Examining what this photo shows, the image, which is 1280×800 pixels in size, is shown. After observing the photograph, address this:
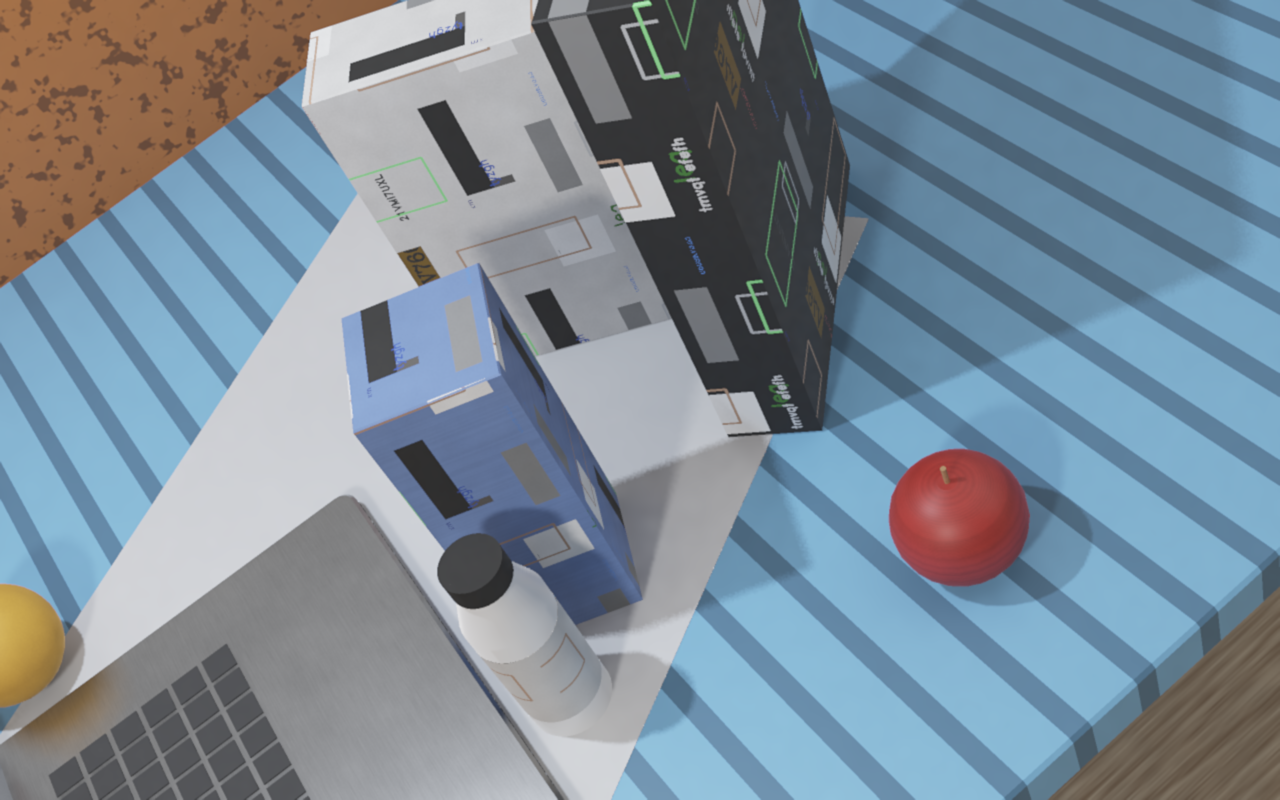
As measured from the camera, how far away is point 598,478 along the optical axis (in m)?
0.781

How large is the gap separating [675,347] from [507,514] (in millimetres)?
201

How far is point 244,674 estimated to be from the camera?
81.2cm

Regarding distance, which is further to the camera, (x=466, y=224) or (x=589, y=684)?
(x=466, y=224)

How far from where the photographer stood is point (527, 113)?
767 mm

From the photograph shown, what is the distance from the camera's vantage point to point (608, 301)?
871mm

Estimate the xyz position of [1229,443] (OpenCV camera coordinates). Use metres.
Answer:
(0.271, 0.020, 0.721)

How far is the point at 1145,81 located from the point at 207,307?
59.8cm

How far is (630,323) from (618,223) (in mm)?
77

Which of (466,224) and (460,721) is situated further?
(466,224)

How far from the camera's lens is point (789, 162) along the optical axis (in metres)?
0.779

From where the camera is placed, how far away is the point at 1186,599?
681mm

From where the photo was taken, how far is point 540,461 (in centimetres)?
68.3

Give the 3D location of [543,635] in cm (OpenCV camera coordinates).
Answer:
(-4.2, 10.3, 68.5)

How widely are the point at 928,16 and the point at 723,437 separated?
0.328 metres

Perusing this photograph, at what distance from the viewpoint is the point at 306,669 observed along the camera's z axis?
0.801 metres

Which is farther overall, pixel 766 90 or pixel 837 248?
pixel 837 248
